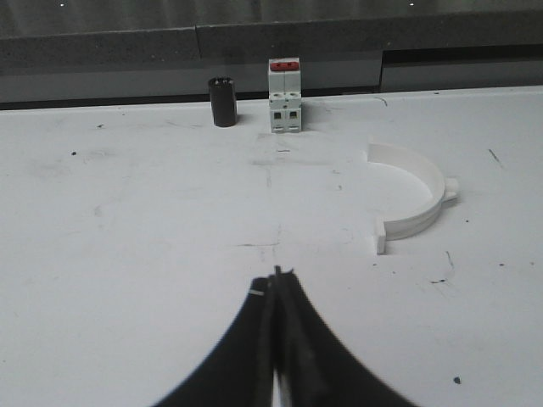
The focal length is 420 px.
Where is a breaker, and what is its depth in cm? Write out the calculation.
Pixel: (283, 69)
Endpoints: (269, 95), (300, 94)
Span in the image = √((300 − 269)² + (95 − 94)²) = 31 px
True span ≈ 3.4 cm
Depth = focal length × true span / span in the image = 420 × 3.4 / 31 = 46.1 cm
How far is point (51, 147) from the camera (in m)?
0.484
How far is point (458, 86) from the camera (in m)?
0.547
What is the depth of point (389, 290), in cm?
29.3
